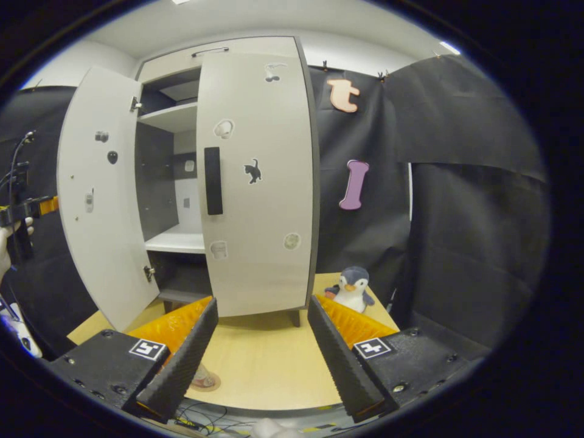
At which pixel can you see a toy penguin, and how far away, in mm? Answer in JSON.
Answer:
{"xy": [353, 288], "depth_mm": 574}

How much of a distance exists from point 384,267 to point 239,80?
49.95 inches

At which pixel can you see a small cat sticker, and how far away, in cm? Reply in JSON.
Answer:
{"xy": [252, 170], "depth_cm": 40.2}

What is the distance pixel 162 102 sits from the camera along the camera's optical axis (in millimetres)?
472

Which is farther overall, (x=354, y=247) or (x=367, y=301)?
(x=354, y=247)

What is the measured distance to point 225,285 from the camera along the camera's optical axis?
45.5 centimetres

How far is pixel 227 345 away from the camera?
0.464 meters

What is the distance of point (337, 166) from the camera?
3.109 ft

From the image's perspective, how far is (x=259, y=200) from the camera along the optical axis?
1.385 ft

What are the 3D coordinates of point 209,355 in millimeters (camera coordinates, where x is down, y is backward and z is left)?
(470, -408, 224)

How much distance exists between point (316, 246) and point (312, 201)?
5.08 inches

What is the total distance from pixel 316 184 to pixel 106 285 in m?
0.571

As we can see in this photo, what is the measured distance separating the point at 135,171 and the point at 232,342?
2.195 ft

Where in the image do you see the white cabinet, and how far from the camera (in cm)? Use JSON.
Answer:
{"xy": [172, 121], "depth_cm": 47.6}

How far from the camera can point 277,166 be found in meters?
0.411

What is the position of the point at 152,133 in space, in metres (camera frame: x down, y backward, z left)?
(-0.334, -0.464, 0.445)

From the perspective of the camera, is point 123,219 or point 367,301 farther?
point 367,301

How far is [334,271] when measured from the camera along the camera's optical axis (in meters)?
1.109

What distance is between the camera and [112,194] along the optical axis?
31.3cm

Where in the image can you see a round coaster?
(205, 382)

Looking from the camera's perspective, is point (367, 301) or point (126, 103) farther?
point (367, 301)
